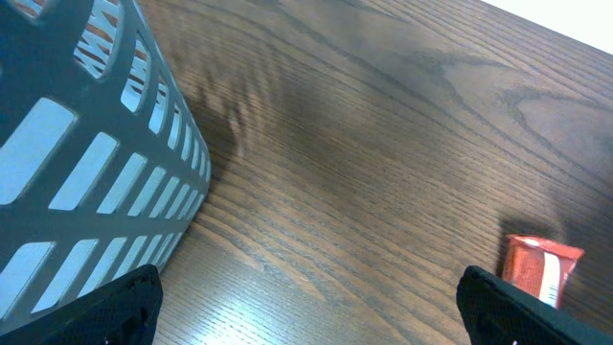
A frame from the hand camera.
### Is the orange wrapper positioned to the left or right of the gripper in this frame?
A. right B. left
A. right

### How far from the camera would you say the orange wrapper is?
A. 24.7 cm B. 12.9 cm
A. 24.7 cm

